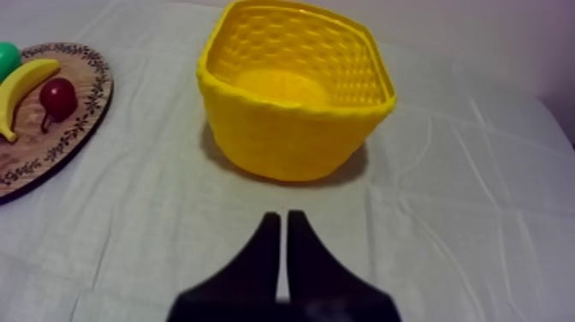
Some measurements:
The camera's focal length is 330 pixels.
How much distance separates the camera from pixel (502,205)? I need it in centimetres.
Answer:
about 38.3cm
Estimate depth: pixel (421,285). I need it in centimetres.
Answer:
about 28.8cm
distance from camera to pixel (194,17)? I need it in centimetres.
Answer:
about 53.8cm
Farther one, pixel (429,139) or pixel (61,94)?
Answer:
pixel (429,139)
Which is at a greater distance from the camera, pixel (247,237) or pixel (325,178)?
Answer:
pixel (325,178)
